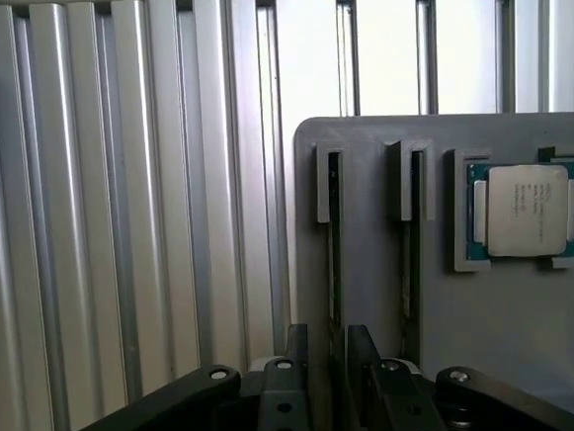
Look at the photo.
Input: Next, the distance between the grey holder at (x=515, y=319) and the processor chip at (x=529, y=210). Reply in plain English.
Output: The distance is about 58 mm.
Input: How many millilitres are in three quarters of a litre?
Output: 750 millilitres
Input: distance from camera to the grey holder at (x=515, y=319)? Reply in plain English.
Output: 192 mm from the camera.
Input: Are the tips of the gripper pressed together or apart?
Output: Slightly apart
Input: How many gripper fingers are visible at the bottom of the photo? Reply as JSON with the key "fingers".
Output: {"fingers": 2}
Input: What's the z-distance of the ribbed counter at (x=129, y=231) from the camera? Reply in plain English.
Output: I'd estimate 203 mm.
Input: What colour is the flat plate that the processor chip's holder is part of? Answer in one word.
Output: Grey
